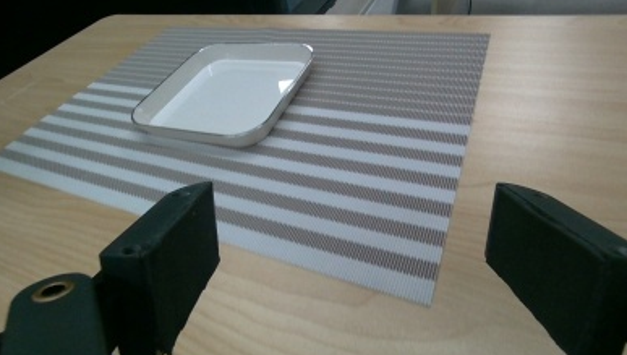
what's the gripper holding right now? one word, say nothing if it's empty nothing
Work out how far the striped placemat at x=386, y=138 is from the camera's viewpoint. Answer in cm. 27.8
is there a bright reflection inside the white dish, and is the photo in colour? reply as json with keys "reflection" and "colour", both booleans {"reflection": true, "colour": true}
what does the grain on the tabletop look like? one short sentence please it has a light, pale wood grain.
